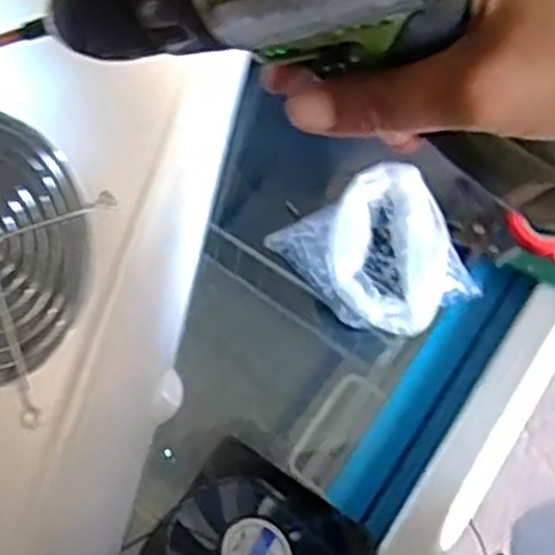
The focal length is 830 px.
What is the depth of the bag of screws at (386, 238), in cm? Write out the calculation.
Edges: (277, 255), (417, 167)
Real size ≈ 13.2 cm
Apparent size = √((417 - 277)² + (255 - 167)²) = 165 px
Distance from the camera = focal length × real size / apparent size = 830 × 13.2 / 165 = 66.4 cm
